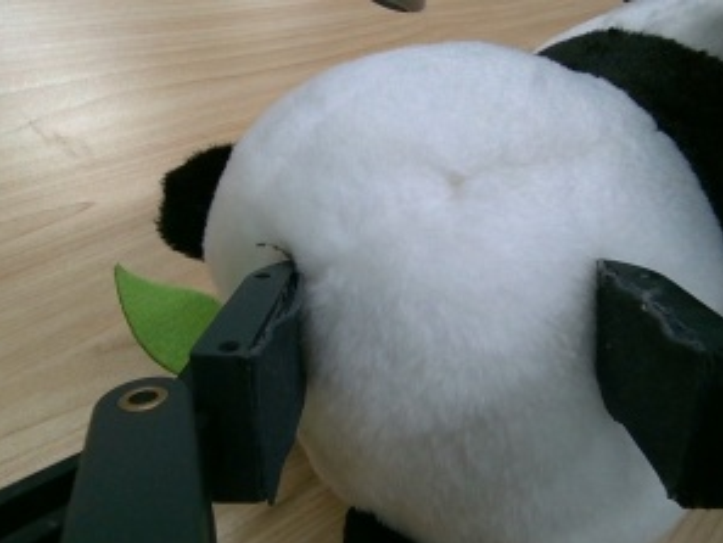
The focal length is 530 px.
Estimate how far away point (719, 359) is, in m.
0.065
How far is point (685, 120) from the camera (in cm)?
11.5
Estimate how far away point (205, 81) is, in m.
0.252
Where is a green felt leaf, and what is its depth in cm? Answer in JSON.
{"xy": [169, 310], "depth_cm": 17.5}
